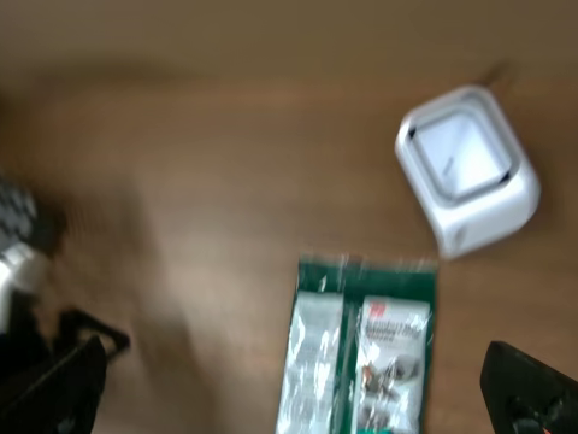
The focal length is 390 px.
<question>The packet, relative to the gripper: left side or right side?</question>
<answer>Right</answer>
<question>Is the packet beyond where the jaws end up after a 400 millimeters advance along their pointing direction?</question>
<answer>No</answer>
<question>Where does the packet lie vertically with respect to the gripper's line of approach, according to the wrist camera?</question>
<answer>Down: 209 millimeters</answer>
